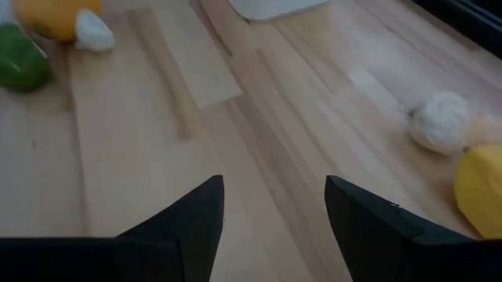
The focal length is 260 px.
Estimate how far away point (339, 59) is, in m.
0.249
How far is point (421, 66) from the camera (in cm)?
24.6
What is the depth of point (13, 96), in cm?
21.7
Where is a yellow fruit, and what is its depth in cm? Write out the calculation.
Position in the image: (478, 182)
Endpoints: (478, 147), (478, 231)
Size in pixels = 231 - 147 = 84 px
Real size ≈ 5.0 cm
Depth = focal length * real size / size in pixels = 260 * 5.0 / 84 = 15.5 cm
